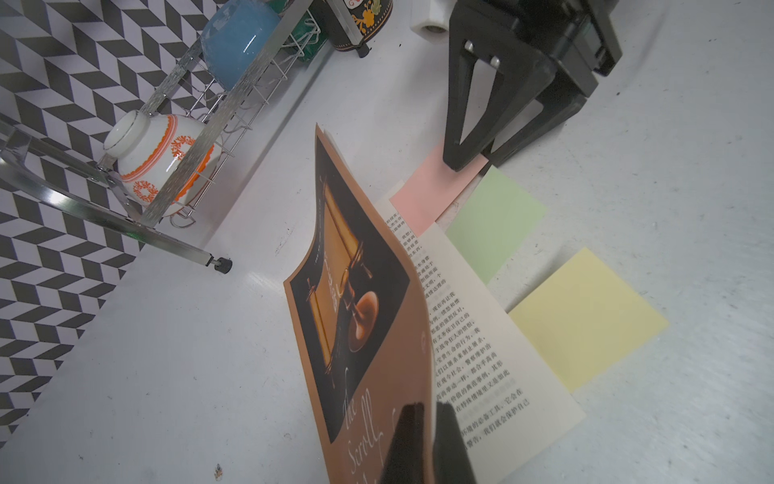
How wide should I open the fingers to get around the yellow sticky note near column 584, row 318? 0.059 meters.
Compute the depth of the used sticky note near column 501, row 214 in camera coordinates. 0.193 meters.
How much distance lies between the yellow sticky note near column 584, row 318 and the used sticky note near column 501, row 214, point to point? 0.078 meters.
